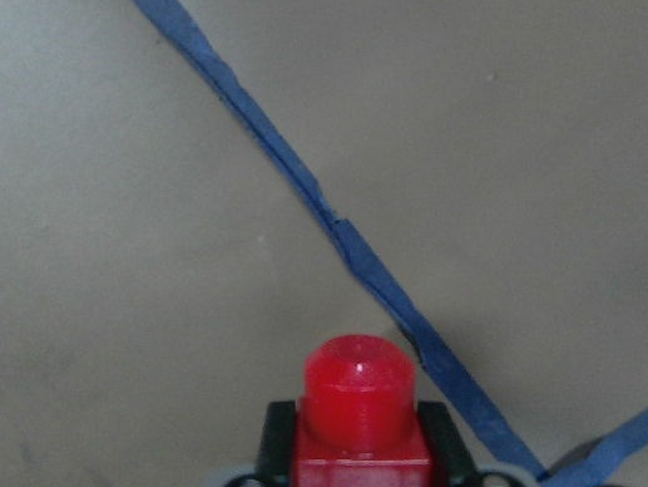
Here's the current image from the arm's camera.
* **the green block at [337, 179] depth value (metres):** Not in frame
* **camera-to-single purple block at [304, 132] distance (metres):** Single purple block not found
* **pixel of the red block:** [360, 409]
